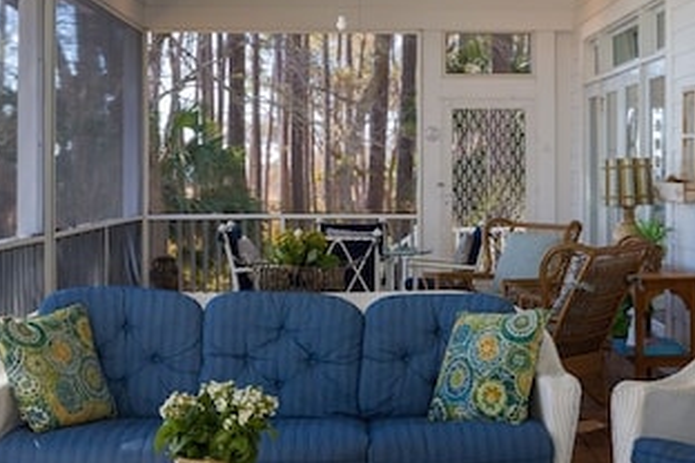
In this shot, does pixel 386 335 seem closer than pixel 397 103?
Yes

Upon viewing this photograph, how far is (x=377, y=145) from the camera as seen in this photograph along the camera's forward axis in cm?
1073

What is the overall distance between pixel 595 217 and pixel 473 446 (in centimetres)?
634

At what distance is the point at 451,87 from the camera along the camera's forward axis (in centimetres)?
1022

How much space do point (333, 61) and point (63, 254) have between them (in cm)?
418

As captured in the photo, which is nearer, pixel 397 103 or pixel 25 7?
pixel 25 7

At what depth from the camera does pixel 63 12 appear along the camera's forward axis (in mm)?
7542

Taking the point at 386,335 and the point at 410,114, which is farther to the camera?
the point at 410,114

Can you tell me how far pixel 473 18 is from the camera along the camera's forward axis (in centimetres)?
1011

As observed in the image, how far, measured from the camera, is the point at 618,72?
8704 mm

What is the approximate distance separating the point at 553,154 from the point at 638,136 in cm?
208

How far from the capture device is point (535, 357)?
12.5ft

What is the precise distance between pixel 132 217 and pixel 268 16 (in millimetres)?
2192

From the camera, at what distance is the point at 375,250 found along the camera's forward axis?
7704 millimetres

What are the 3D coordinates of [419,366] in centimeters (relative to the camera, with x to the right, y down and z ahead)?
(26, 49, 402)

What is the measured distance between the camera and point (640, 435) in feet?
11.5

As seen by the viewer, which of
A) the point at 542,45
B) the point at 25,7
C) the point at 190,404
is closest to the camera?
the point at 190,404

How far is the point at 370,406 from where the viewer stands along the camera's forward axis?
157 inches

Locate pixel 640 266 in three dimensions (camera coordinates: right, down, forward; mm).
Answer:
(1539, 183, 5713)

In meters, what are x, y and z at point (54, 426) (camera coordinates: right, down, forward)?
(-0.96, 0.64, 3.75)

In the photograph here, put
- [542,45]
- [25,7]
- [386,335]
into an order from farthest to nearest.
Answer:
[542,45], [25,7], [386,335]

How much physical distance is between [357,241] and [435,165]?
9.02ft

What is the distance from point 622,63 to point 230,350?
5536mm
